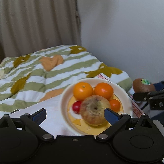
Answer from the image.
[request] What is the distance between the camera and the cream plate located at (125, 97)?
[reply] It's about 10 in away.
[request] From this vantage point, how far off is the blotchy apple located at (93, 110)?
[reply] Somewhere near 8 in.
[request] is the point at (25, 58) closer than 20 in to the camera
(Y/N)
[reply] N
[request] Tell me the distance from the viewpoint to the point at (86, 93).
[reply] Close to 10 in.
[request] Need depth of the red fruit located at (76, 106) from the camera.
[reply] I'd estimate 9 in.
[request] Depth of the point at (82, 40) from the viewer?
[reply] Roughly 49 in from the viewpoint.
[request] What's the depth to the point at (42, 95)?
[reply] Roughly 21 in from the viewpoint.
